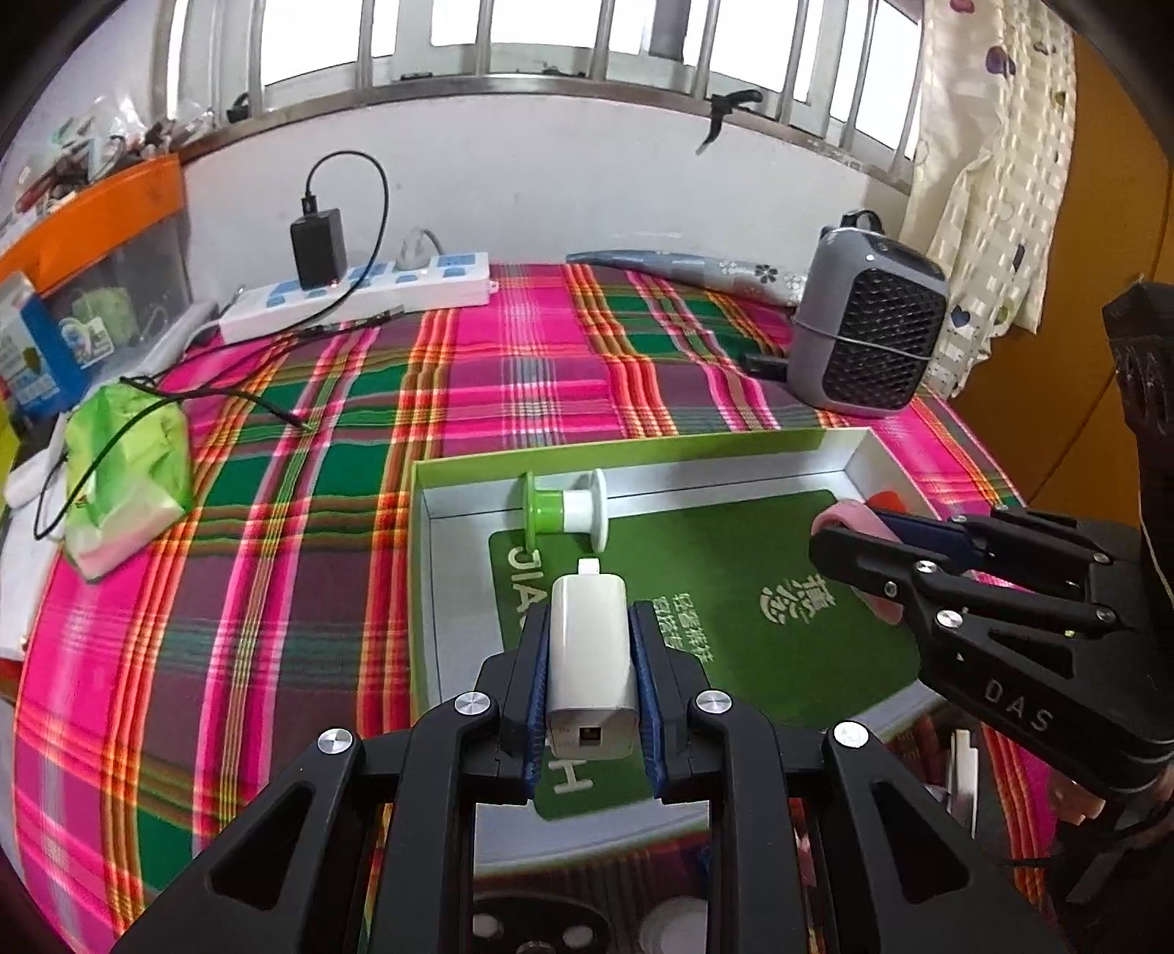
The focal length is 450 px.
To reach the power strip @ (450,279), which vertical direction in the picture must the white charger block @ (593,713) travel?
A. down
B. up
B
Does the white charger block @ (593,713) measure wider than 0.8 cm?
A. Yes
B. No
A
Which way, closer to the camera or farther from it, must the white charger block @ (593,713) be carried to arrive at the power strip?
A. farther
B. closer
A
